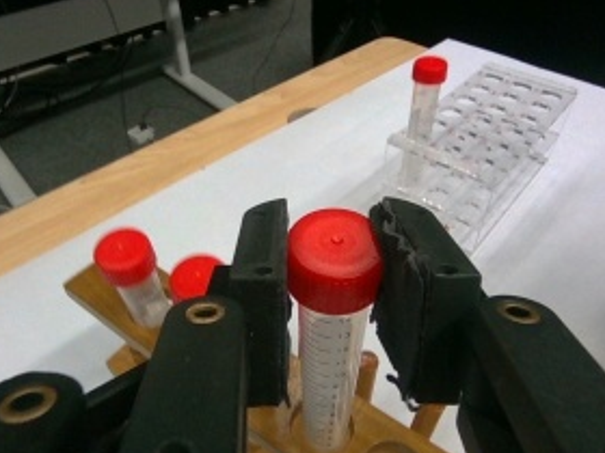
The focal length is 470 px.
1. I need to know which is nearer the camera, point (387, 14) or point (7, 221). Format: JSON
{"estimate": "point (7, 221)"}
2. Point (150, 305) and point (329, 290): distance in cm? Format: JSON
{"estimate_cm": 12.6}
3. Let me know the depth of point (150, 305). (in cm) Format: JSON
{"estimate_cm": 18.9}
